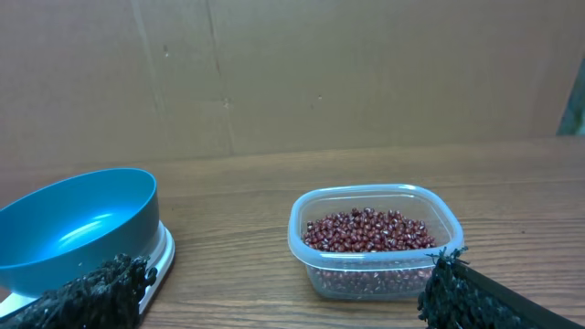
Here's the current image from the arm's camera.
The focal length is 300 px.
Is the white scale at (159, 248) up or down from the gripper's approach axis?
It's down.
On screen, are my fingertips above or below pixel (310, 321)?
In the photo, the fingertips are above pixel (310, 321).
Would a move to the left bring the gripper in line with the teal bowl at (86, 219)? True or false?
True
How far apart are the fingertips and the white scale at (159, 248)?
Around 29.4 cm, I'd say.
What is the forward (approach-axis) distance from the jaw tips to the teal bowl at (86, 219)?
23.7 cm from the fingertips.
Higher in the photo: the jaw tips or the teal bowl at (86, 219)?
In the photo, the teal bowl at (86, 219) appears higher than the jaw tips.
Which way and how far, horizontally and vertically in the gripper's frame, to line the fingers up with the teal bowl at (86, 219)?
You'd move 26.1 cm to the left and 15.0 cm down.
